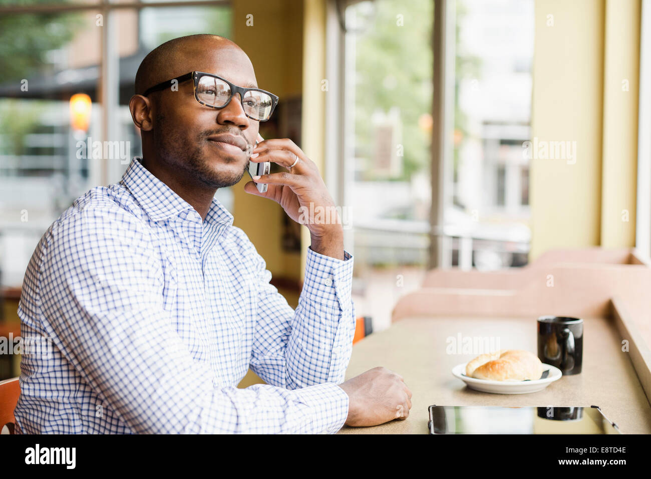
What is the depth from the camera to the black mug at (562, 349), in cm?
151.6
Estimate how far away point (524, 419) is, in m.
1.067
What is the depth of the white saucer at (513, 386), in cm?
135.2
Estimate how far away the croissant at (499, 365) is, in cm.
138.6
